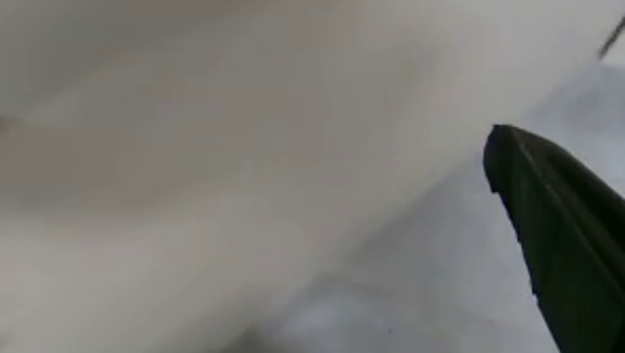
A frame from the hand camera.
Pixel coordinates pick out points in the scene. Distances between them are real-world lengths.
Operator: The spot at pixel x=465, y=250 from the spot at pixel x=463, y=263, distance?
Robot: It comes to 1.2 cm.
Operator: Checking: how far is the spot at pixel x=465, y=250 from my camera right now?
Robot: I'd estimate 70.9 cm.
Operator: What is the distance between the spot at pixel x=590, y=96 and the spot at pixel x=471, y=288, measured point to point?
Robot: Close to 21.6 cm.
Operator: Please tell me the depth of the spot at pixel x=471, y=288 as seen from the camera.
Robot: It's roughly 70.1 cm from the lens.
